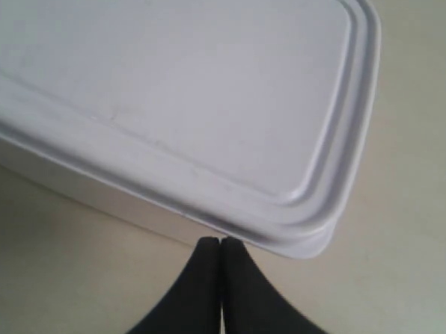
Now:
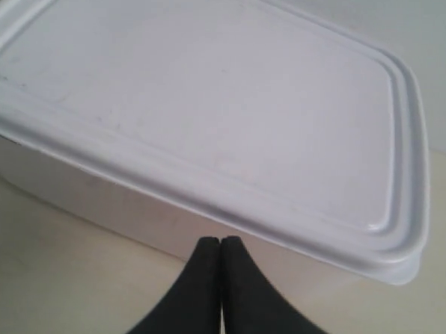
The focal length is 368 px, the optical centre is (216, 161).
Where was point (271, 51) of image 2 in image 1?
out of view
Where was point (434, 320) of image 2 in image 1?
[416, 78]
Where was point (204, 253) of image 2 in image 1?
on the gripper
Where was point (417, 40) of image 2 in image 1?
out of view
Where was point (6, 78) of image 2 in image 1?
out of view
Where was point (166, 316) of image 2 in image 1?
on the gripper
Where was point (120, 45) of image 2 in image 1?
out of view
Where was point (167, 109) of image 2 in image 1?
out of view
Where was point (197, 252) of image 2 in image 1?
on the gripper
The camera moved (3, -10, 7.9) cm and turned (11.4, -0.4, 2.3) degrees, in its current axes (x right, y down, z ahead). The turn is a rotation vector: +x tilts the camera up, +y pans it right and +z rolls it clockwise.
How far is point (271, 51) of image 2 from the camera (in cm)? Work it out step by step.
In image 1: out of view, so can't triangulate
Depth by eye ≈ 20.7 cm
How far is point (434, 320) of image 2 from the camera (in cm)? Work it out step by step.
In image 1: (416, 78)
Lens distortion: small
With the camera's turn undone = (416, 78) rotated by (-11.4, 0.4, -2.3) degrees = (412, 145)
Parallax in y = 145 - 320 = -175 px
Pixels from centre = 145 - 161 = -16 px
Depth = (focal length · move down - pixels from centre · move ahead) / parallax = (368 · (-10) - (-16) · 7.9) / (-175) = (-3680 - (-126.4)) / (-175) = -3553.6 / (-175) = 20.3 cm
